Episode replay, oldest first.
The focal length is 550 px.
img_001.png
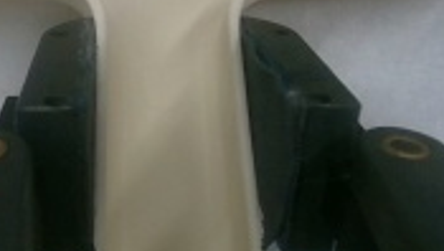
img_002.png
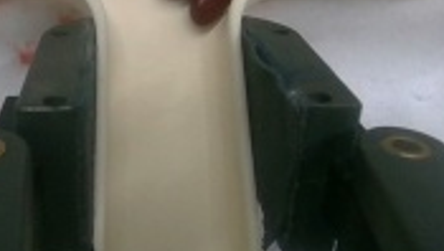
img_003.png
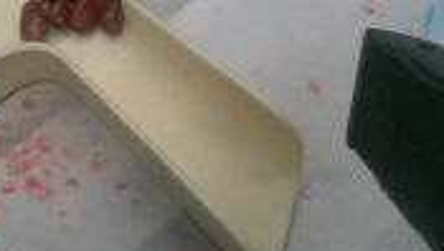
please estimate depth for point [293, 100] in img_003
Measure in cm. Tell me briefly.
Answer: Approximately 15 cm.
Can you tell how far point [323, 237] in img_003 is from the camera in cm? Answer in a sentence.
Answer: It's 13 cm away.
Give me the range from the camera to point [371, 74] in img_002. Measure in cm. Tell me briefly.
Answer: Looks like 12 cm.
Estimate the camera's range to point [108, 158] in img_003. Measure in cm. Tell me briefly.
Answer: About 14 cm from the camera.
